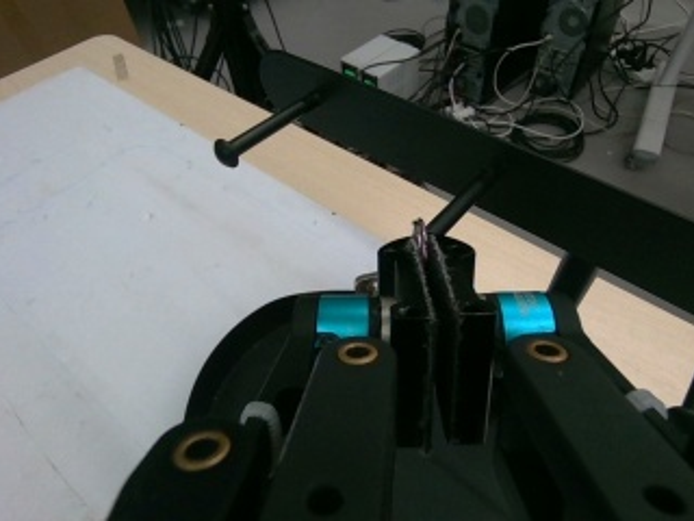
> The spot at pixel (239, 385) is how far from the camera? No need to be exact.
Maybe 11 inches.
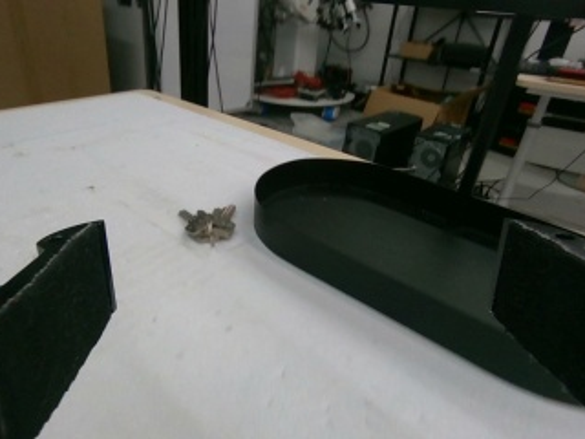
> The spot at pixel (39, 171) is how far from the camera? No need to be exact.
Maybe 15 inches.
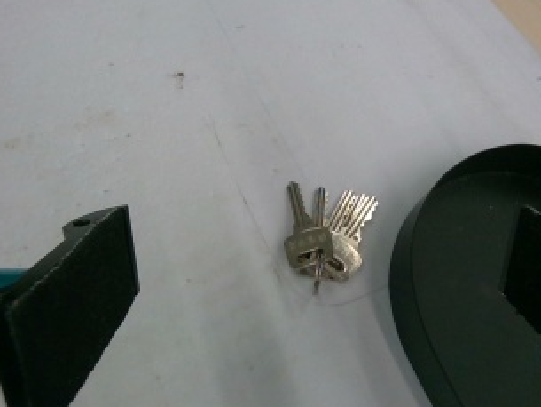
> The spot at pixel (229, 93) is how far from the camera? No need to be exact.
Maybe 9 inches.
